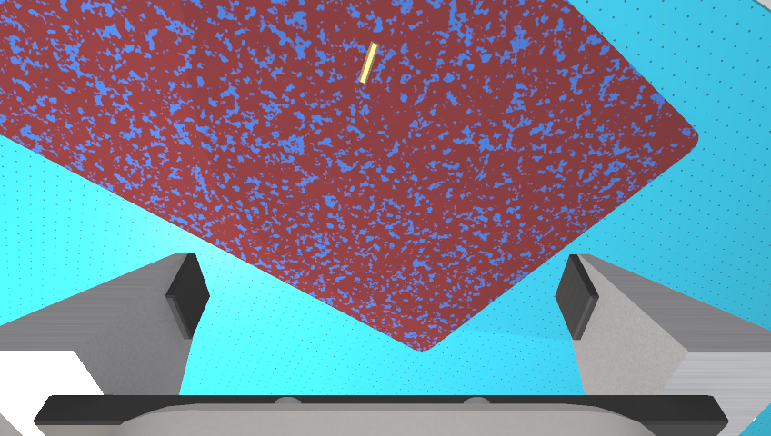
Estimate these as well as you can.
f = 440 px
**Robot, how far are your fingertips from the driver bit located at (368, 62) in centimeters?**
about 27.7cm

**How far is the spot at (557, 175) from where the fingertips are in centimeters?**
about 34.9cm

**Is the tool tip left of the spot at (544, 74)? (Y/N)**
Y

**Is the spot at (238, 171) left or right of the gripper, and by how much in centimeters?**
14.5cm left

